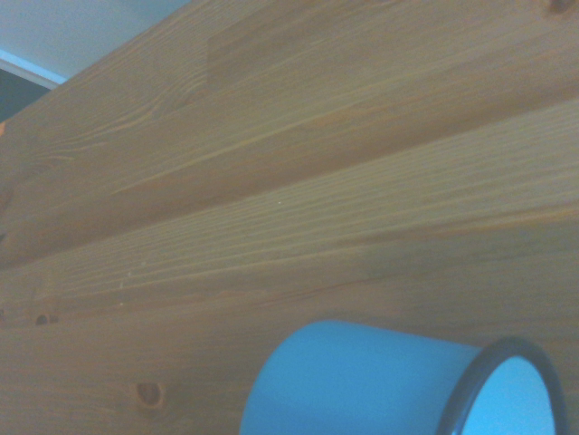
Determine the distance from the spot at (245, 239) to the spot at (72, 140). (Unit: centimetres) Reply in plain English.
roughly 24.9 centimeters
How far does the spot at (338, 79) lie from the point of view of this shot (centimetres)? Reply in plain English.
That's 29.9 centimeters.
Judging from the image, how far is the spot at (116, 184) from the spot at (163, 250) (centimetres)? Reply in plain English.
Looks like 8.9 centimeters.
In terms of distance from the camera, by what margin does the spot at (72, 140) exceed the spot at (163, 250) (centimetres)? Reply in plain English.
My estimate is 11.9 centimeters.
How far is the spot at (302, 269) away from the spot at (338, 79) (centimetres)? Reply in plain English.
Best guess: 10.5 centimeters.
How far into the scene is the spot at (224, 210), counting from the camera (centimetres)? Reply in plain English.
Maybe 33.6 centimeters.
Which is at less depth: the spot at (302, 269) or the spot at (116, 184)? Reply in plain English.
Should be the spot at (302, 269).
